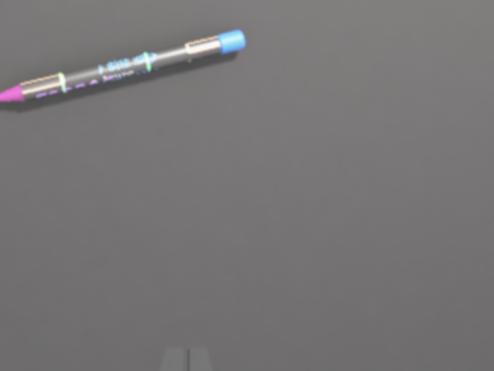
> How far must the arm move sideways so the gripper is aligned with the pen? No need to be exact.
Compared with the fingertips, the pen sits off to the side by 0.03 meters left.
> Need depth of the pen from the camera. No need to be exact.
The distance from the camera to the pen comes out to 0.34 meters.
